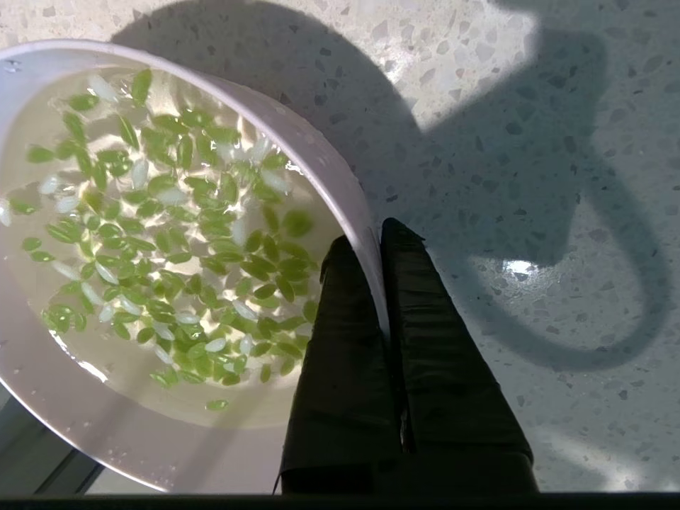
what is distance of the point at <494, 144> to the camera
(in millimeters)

122 mm

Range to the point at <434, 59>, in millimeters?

115 mm

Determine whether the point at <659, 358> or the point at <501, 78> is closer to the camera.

the point at <501, 78>

